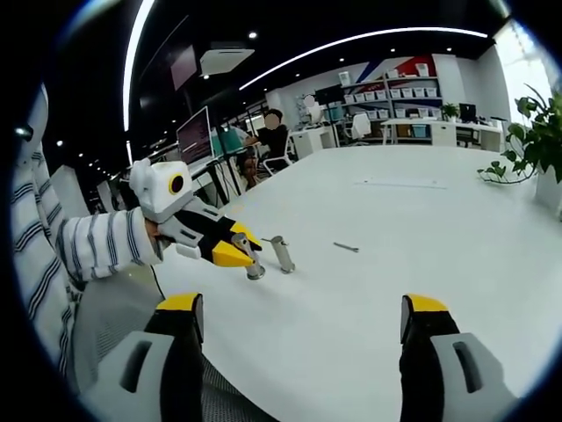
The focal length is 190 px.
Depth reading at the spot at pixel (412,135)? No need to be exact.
Roughly 393 cm
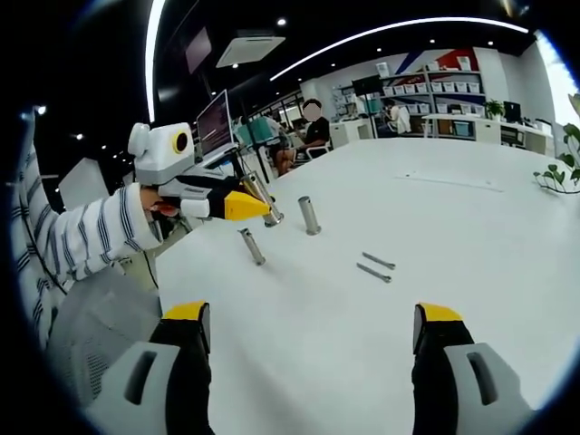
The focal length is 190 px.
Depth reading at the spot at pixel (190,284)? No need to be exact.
Roughly 30 cm
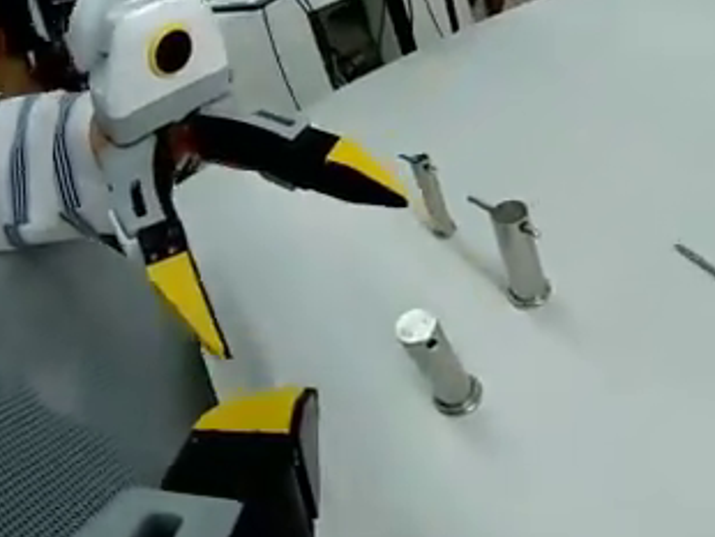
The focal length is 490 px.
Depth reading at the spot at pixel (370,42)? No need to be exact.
Roughly 241 cm
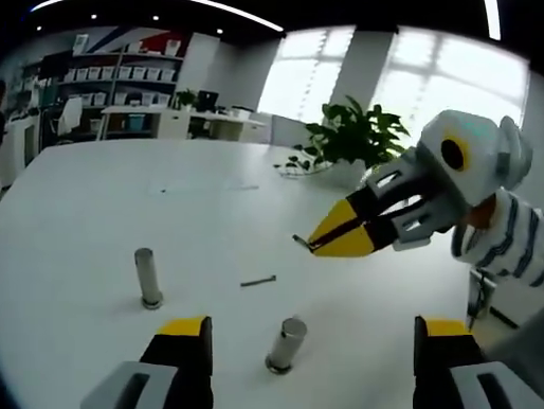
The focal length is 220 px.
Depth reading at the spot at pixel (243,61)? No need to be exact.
Roughly 467 cm
